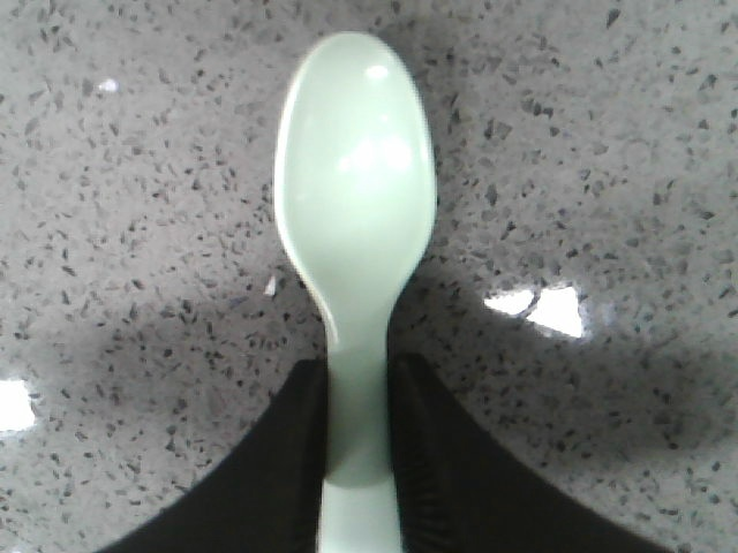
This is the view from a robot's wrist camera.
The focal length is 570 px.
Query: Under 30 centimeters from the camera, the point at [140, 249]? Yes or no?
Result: yes
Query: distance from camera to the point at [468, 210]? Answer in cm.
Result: Depth: 12.6 centimeters.
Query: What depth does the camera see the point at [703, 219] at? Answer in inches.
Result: Its depth is about 4.8 inches.
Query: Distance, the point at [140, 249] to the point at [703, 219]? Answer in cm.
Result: Estimated: 12.4 centimeters.
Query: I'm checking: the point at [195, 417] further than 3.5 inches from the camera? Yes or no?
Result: yes
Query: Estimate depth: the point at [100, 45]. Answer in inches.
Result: 5.0 inches.
